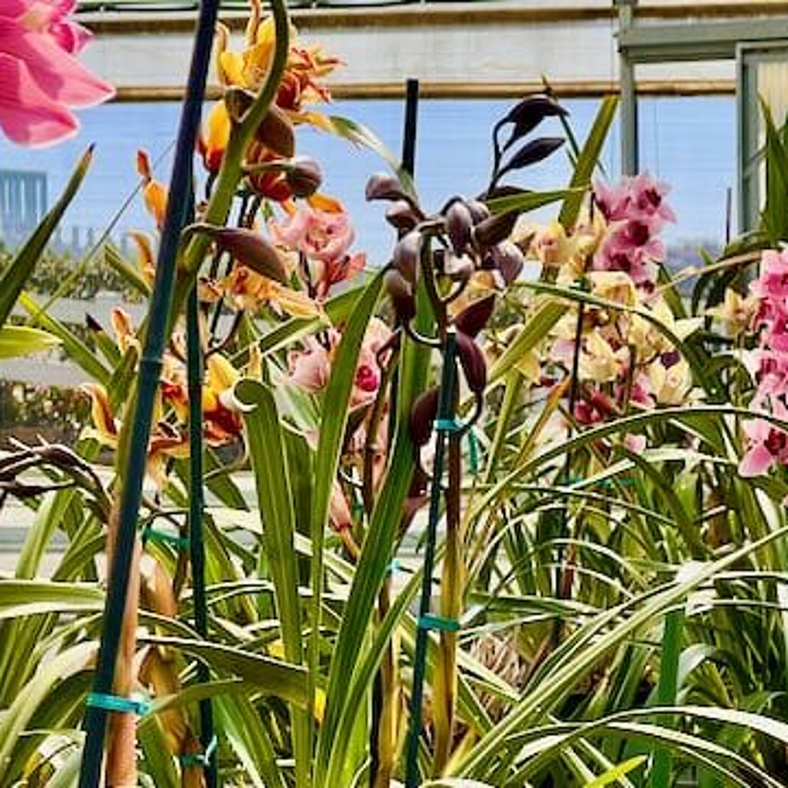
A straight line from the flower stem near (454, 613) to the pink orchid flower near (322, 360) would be 0.40 metres long.
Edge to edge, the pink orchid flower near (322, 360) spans 0.09 metres.
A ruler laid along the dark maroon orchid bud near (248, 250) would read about 0.07 metres.
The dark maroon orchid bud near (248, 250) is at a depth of 2.02 metres.
